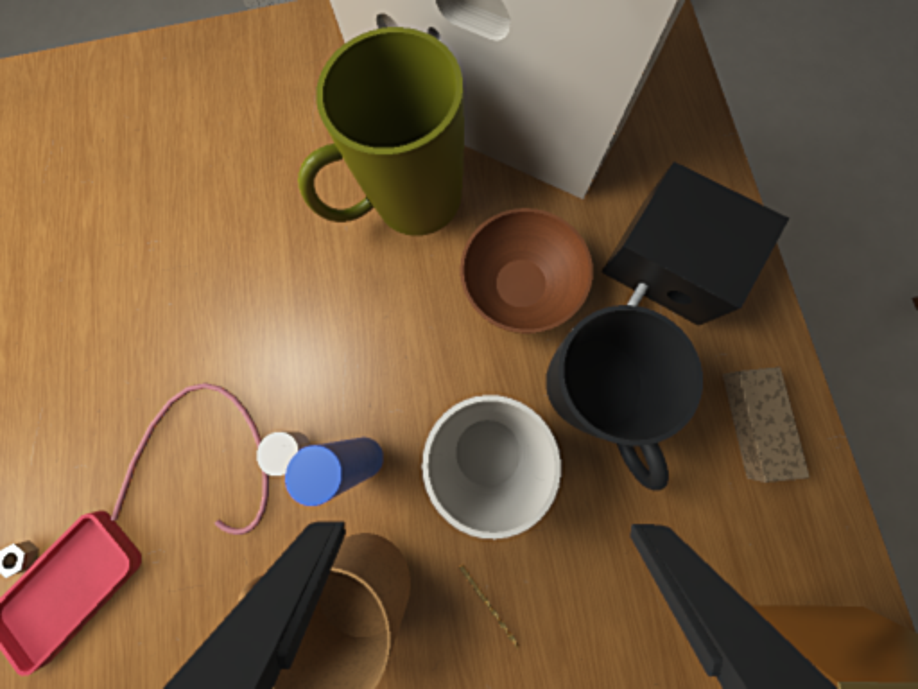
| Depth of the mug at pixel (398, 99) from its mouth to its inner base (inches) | 4 inches |
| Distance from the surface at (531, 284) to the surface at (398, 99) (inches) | 7 inches |
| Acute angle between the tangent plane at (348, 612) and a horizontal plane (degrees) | 0 deg |
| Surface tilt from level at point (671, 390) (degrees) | 87 deg |
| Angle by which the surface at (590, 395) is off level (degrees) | 0 deg |
